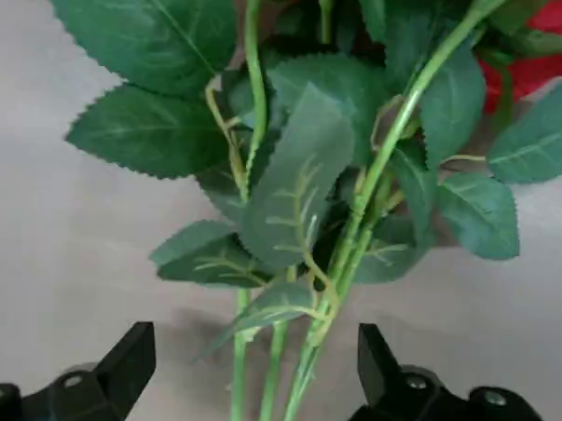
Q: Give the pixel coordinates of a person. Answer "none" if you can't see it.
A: none
